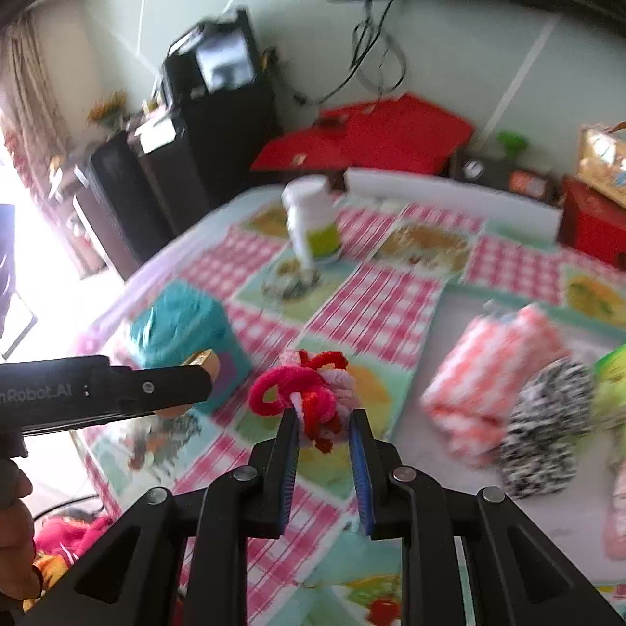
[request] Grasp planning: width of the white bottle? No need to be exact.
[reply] 2 inches
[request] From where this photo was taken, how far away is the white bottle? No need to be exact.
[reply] 12 inches
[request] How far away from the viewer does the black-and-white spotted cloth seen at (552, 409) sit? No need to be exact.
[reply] 5 inches
